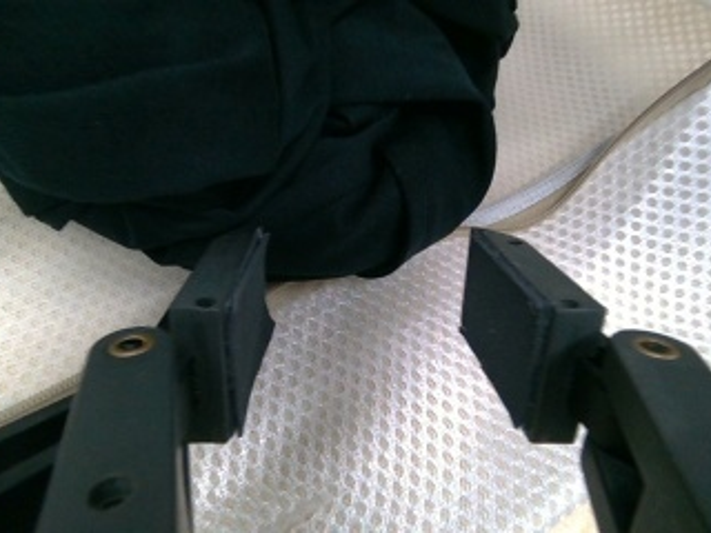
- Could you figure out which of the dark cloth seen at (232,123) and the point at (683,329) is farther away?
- the point at (683,329)
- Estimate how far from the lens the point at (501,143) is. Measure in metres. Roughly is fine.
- about 0.18 metres
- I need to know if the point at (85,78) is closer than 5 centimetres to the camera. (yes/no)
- no
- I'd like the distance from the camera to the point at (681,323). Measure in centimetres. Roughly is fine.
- about 14 centimetres
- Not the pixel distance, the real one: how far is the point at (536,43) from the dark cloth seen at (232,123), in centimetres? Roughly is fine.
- about 17 centimetres
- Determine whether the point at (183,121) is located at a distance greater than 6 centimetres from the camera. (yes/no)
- yes
